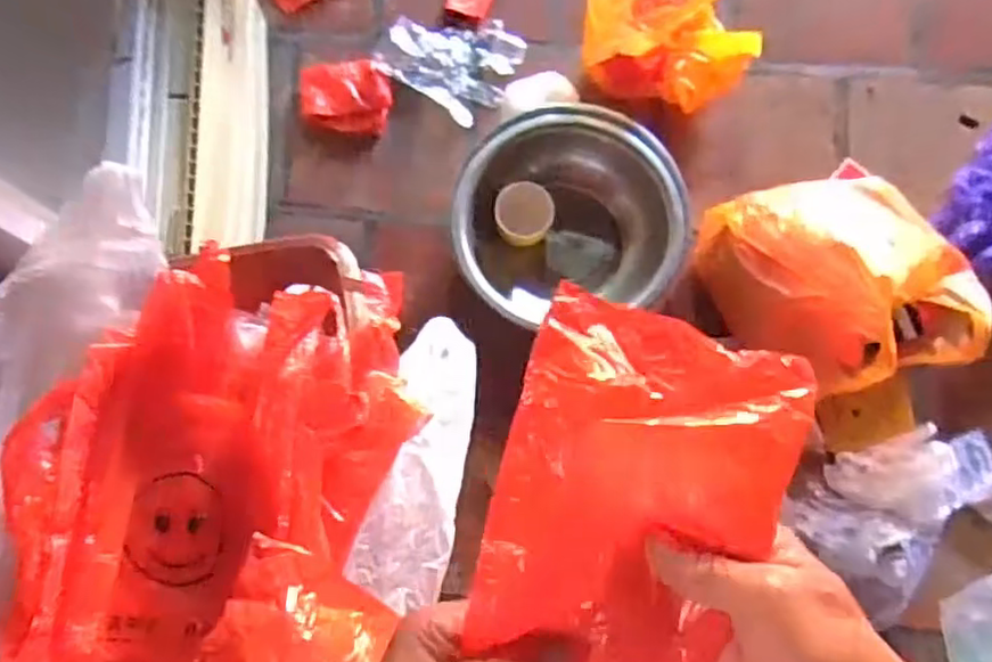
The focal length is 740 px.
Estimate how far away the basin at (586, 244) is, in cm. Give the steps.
Edge pixels: (451, 216), (692, 216)
Real span ≈ 37.7 cm
Apparent span = 692 − 451 = 241 px
Depth = focal length × real span ÷ apparent span = 740 × 37.7 ÷ 241 = 115.8 cm
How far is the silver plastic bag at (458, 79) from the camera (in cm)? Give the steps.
Edge pixels: (386, 30), (497, 105)
Real span ≈ 22.8 cm
Apparent span = √((497 − 386)² + (105 − 30)²) = 134 px
Depth = focal length × real span ÷ apparent span = 740 × 22.8 ÷ 134 = 125.9 cm
